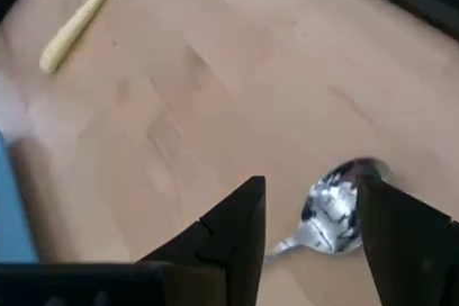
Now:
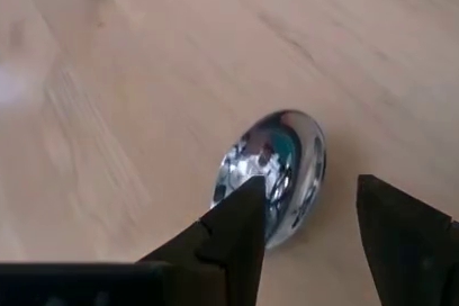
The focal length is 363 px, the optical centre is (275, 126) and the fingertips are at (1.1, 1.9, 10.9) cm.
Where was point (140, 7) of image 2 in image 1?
[234, 75]
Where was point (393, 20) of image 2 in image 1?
[431, 101]
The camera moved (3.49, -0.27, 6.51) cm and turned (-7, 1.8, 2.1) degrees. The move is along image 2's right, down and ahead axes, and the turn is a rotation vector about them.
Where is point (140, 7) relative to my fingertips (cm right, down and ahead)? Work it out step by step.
In image 1: (234, 75)
Lens distortion: small
Without the rotation = (234, 75) rotated by (7, -1.8, -2.1) degrees = (218, 30)
Parallax in x = 218 - 140 = 78 px
Pixels from centre = 218 - 275 = -57 px
Depth = (focal length * move right - pixels from centre * move ahead) / parallax = (363 * 3.49 - (-57) * 6.51) / 78 = (1266.87 - (-371.07)) / 78 = 1637.94 / 78 = 21.0 cm
Right of the camera = (x - centre x) * depth / focal length = (140 - 275) * 21.0 / 363 = -7.8 cm
Down from the camera = (y - centre y) * depth / focal length = (7 - 126) * 21.0 / 363 = -6.9 cm
From the fingertips = (right, down, depth) - fingertips = (-7.8, -6.9, 21.0) - (1.1, 1.9, 10.9) = (-8.9, -8.8, 10.1) cm
Is that point where the fingertips would close? no
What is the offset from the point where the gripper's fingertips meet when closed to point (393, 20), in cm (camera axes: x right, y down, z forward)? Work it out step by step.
In image 1: (431, 101)
Lens distortion: small
Without the rotation = (431, 101) rotated by (7, -1.8, -2.1) degrees = (418, 51)
Parallax in y = 51 - 20 = 31 px
Pixels from centre = 51 - 126 = -75 px
Depth = (focal length * move down - pixels from centre * move ahead) / parallax = (363 * (-0.27) - (-75) * 6.51) / 31 = (-98.01 - (-488.25)) / 31 = 390.24 / 31 = 12.6 cm
Right of the camera = (x - centre x) * depth / focal length = (393 - 275) * 12.6 / 363 = 4.1 cm
Down from the camera = (y - centre y) * depth / focal length = (20 - 126) * 12.6 / 363 = -3.7 cm
From the fingertips = (right, down, depth) - fingertips = (4.1, -3.7, 12.6) - (1.1, 1.9, 10.9) = (3.0, -5.6, 1.7) cm
Is that point where the fingertips would close? no
